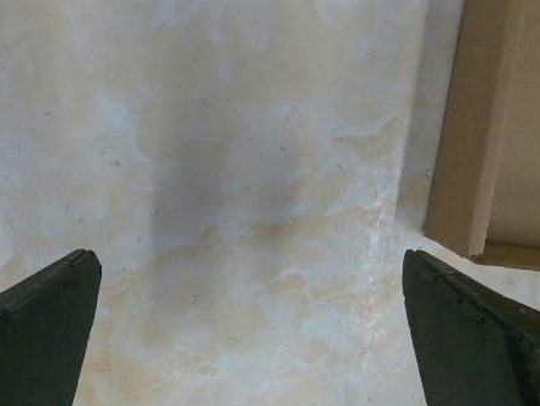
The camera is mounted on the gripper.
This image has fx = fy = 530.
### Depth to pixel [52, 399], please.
0.11 m

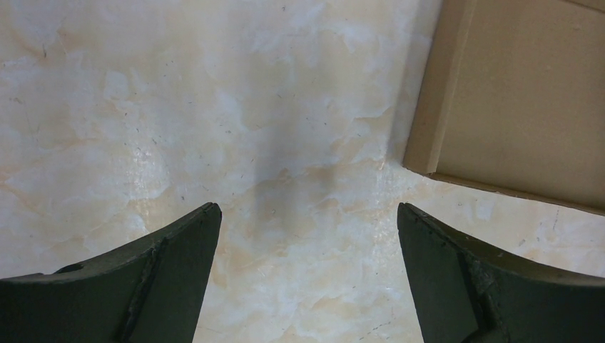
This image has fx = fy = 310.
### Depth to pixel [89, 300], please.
0.06 m

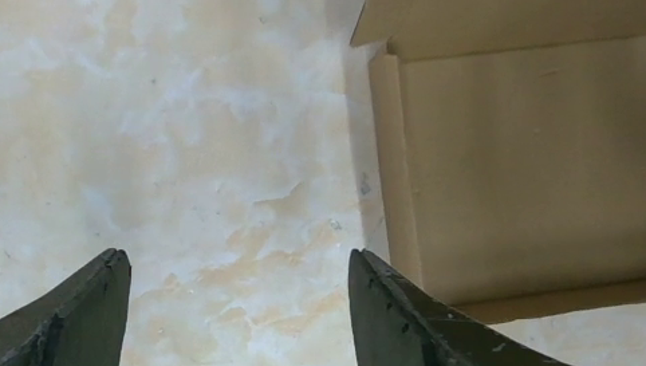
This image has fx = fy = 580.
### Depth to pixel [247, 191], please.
0.29 m

